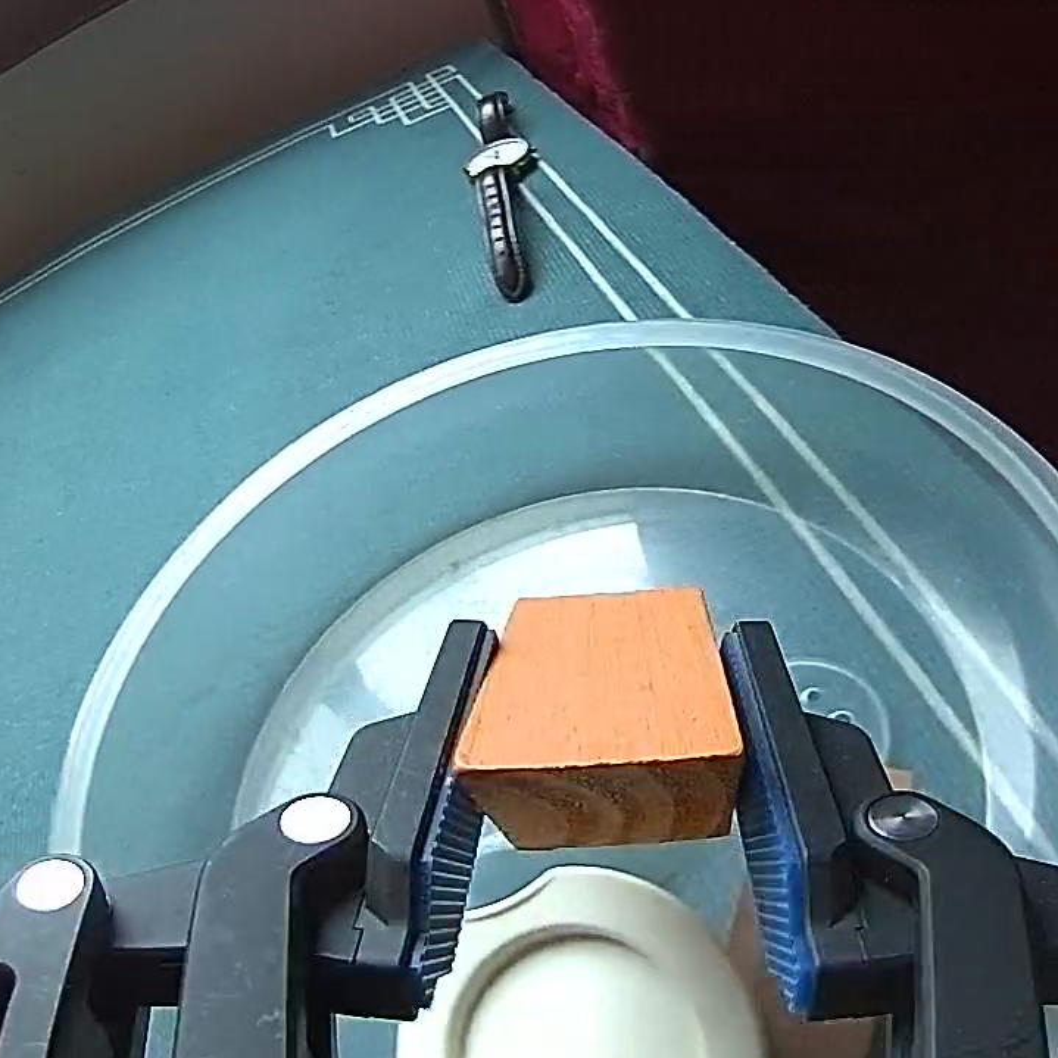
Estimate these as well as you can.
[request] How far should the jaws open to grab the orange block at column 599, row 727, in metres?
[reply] 0.031 meters.
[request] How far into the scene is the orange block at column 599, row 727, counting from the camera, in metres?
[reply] 0.096 meters.
